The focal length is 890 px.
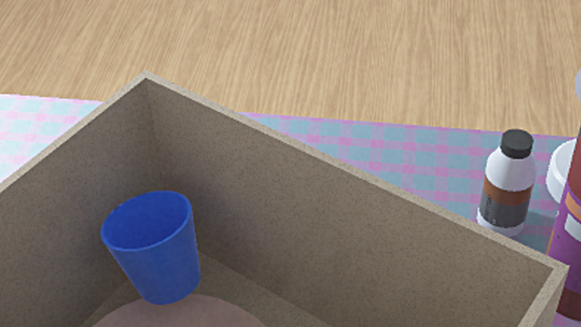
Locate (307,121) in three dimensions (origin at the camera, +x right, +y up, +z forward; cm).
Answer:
(2.0, 5.1, 107.7)

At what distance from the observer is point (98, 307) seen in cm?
88.1

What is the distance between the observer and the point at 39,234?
75.8cm

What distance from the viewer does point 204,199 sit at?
0.86 m

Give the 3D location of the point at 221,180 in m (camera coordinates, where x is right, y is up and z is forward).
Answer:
(-0.064, -0.016, 0.822)

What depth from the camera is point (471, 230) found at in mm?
661

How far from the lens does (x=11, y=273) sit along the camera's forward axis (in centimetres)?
74.7

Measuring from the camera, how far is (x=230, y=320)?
2.725 feet

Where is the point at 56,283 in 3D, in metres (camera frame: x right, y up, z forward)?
(-0.212, -0.109, 0.808)

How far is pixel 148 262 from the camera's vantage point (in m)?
0.78

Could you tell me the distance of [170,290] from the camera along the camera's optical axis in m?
0.81

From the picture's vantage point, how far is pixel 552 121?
2.16 m
